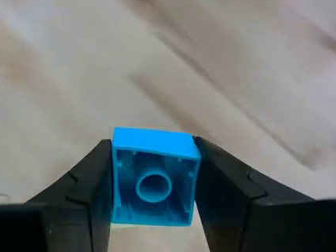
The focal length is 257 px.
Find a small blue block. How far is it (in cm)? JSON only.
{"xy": [155, 175], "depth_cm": 9.6}
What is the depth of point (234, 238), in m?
0.070
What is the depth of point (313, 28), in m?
0.196
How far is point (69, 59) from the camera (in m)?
0.231
